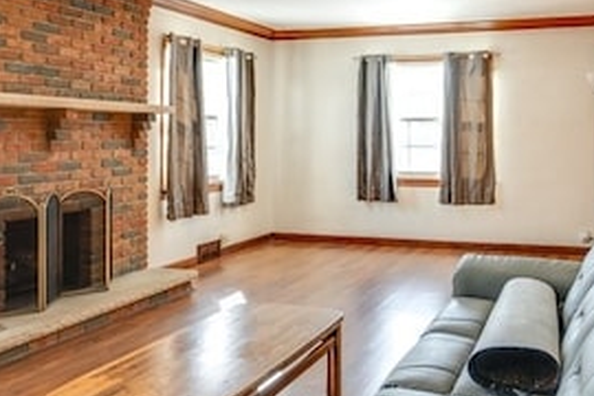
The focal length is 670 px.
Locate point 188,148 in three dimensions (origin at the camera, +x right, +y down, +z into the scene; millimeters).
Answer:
(-928, -460, 6060)

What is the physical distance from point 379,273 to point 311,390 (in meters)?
2.67

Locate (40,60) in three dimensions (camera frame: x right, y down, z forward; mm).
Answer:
(-1643, -917, 4541)

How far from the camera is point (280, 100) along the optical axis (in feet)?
25.5

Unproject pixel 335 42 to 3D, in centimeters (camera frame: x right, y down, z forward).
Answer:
(45, -176, 740)

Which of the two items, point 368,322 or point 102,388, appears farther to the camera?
point 368,322

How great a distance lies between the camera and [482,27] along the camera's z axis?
21.8 ft

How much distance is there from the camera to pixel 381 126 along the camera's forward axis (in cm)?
713

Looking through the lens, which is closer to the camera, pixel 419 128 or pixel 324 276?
pixel 324 276

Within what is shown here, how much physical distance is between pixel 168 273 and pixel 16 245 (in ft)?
4.09

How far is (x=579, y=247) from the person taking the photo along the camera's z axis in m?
6.57

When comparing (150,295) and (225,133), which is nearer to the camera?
(150,295)

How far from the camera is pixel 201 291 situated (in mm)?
5520

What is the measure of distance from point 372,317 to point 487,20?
355 cm

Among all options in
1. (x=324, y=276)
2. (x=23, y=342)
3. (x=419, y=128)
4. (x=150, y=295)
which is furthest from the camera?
(x=419, y=128)

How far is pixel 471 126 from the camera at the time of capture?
6.74 metres

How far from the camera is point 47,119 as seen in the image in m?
4.61

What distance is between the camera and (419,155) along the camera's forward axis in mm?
7293

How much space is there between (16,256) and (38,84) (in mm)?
1095

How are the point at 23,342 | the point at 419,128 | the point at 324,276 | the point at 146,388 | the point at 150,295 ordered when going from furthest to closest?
the point at 419,128
the point at 324,276
the point at 150,295
the point at 23,342
the point at 146,388

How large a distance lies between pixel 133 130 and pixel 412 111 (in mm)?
3167

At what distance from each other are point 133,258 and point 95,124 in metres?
1.12

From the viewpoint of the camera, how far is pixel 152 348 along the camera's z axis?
9.11 ft
